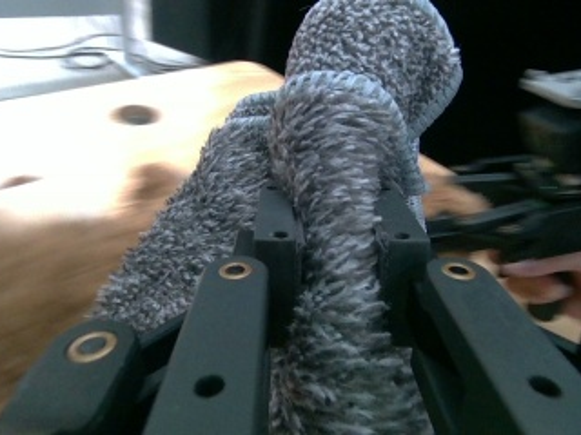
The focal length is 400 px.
The spot at (151,91) is how far from the camera?
499 millimeters
In terms of depth, which comes first from the camera: the spot at (291,91) or the spot at (149,116)?
The spot at (291,91)
What depth would a depth sensor at the camera report for the grey cloth @ (351,136)?
95 millimeters
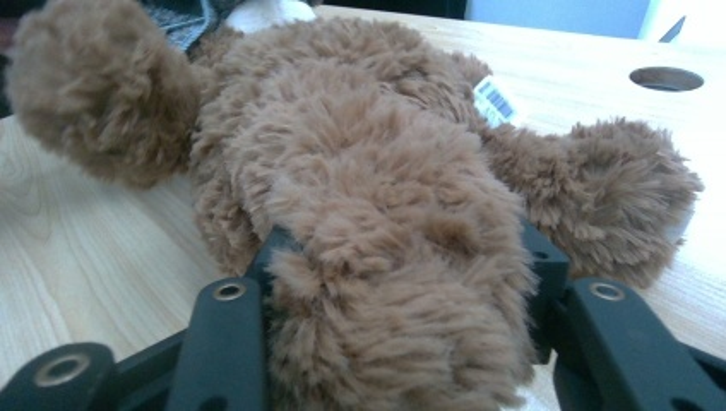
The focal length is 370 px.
The spot at (529,89) is how far from the camera?
321 millimeters
In terms of depth, which comes first from the camera: the spot at (430,315) or the spot at (627,86)?
The spot at (430,315)
What depth would a depth sensor at the camera report for the spot at (65,172)?
316 millimeters
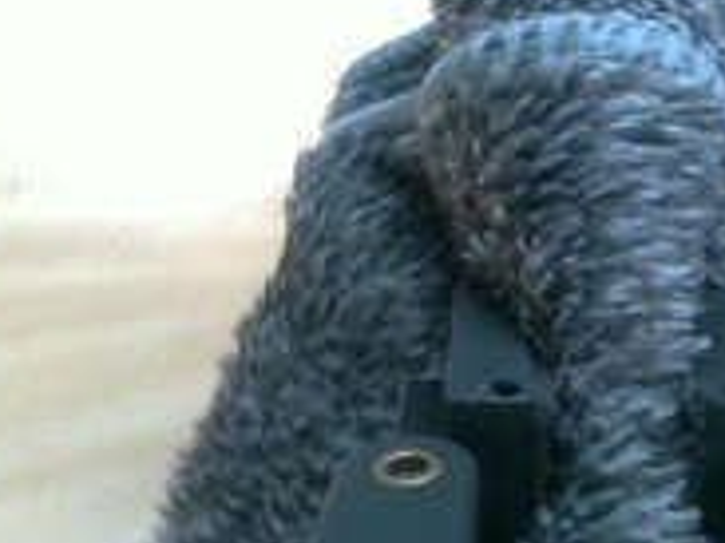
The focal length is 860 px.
The spot at (93,216) is how far from the camera?
231 millimeters
In terms of depth, which comes first from the camera: the spot at (120,402) or the spot at (679,279)?
The spot at (679,279)
What depth would a depth sensor at the camera report for the spot at (564,513)?
82 millimeters
